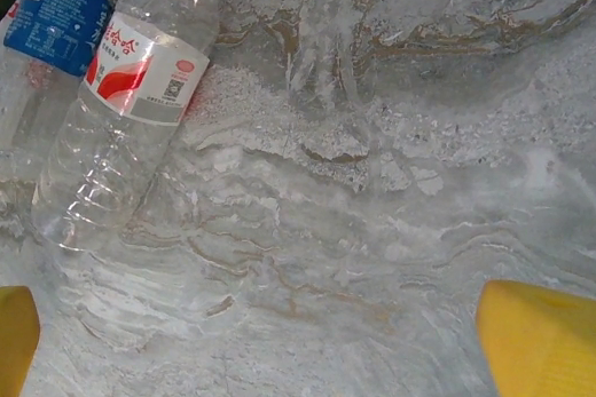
If the blue-labelled bottle at (26, 95) were picked up and set down at the white-capped bottle at (151, 61), it would have traveled across the image to the right.
the depth move for the blue-labelled bottle at (26, 95) to reach the white-capped bottle at (151, 61), relative to the camera, is closer
